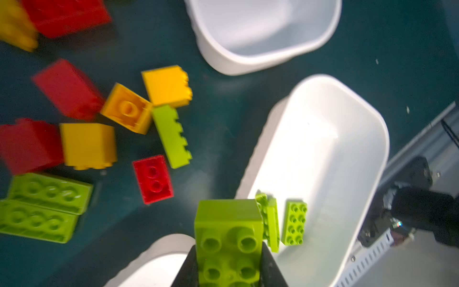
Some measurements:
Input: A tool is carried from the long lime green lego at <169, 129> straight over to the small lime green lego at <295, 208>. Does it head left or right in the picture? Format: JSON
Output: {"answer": "right"}
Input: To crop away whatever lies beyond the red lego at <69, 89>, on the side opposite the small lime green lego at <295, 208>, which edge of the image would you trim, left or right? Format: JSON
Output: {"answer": "left"}
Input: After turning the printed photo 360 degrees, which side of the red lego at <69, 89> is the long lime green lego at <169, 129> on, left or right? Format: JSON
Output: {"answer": "right"}
